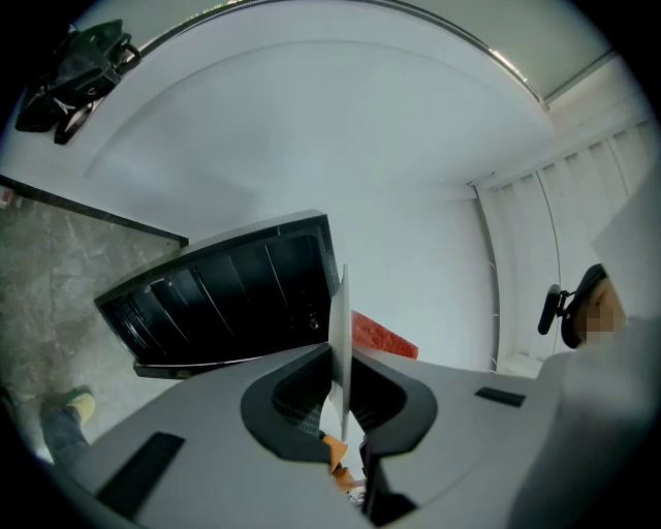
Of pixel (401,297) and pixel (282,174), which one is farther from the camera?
Pixel (401,297).
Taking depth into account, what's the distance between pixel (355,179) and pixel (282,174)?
Approximately 451 mm.
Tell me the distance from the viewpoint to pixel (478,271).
Approximately 1272 mm.
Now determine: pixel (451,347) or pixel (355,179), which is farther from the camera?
Pixel (451,347).
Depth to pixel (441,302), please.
Approximately 1199 mm.
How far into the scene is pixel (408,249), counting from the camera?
Approximately 1163 mm.
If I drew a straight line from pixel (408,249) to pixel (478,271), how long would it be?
Approximately 941 mm.
